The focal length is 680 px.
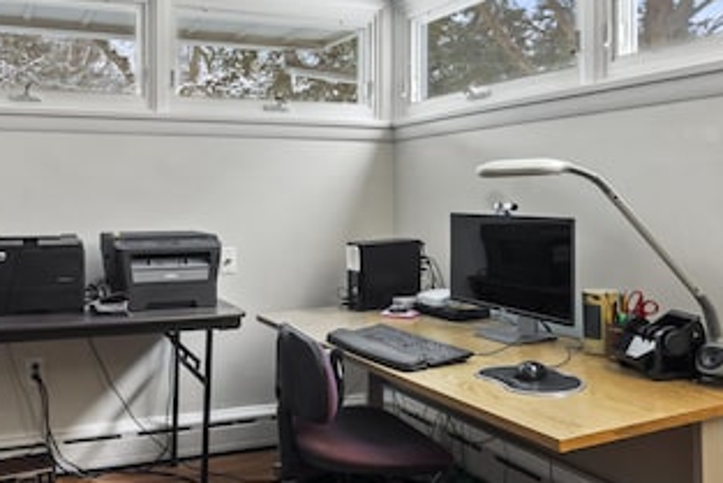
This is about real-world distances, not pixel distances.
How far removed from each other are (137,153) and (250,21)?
0.87 metres

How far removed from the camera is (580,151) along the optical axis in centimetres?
258

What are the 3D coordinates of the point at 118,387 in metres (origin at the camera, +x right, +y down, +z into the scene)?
(-1.08, 0.65, 2.89)

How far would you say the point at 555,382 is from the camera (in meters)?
1.98

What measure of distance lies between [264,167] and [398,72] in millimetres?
881

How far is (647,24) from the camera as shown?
8.12ft

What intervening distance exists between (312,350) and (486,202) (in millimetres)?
1324

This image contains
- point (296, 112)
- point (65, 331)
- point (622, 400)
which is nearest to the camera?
point (622, 400)

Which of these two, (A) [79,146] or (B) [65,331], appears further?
(A) [79,146]

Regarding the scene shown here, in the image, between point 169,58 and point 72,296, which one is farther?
point 169,58

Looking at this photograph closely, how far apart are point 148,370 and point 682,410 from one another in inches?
81.5

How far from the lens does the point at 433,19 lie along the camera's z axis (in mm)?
3397

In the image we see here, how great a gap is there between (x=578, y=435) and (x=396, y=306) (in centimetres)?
140

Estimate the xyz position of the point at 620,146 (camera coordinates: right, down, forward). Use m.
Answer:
(0.83, -0.32, 2.46)

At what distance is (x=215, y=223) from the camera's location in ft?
10.2

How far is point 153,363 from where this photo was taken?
2971mm

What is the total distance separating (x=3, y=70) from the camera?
2651 mm

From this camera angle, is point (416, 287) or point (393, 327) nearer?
point (393, 327)

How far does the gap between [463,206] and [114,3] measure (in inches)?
71.2

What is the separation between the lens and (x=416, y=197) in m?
3.42

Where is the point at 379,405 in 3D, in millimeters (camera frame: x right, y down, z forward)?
(49, 660, 2862)

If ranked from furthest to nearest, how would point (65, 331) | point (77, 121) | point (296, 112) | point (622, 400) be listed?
point (296, 112) → point (77, 121) → point (65, 331) → point (622, 400)

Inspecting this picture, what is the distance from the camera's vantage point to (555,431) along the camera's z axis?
5.22 ft
